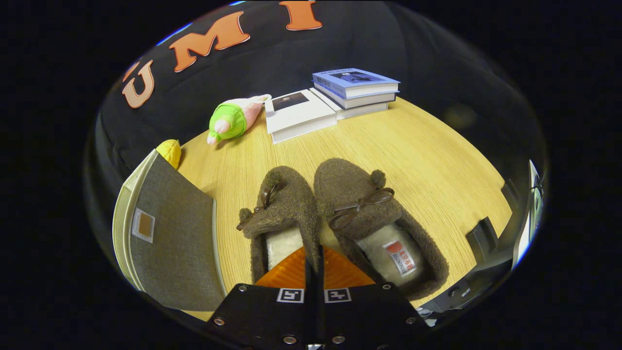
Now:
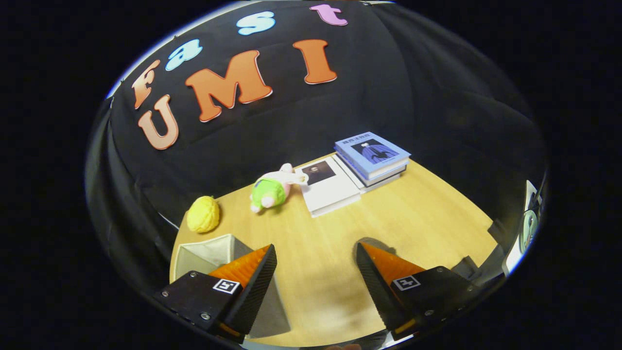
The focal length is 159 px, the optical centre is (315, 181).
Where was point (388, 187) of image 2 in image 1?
[373, 116]
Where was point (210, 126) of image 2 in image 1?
[184, 74]
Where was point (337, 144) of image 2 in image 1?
[314, 75]
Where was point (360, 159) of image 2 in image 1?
[337, 81]
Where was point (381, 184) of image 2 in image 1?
[364, 112]
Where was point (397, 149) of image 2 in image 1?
[383, 78]
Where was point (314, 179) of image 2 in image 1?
[283, 105]
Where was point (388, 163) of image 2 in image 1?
[370, 84]
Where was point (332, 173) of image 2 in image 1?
[305, 99]
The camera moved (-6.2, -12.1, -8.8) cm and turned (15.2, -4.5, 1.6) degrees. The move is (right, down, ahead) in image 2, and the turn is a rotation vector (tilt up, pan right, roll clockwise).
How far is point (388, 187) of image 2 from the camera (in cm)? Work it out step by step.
Match in image 1: (373, 116)
Lens distortion: too large to triangulate
Depth ≈ 47.6 cm
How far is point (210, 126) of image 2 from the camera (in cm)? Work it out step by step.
Match in image 1: (184, 74)
Lens distortion: too large to triangulate
Depth ≈ 58.6 cm
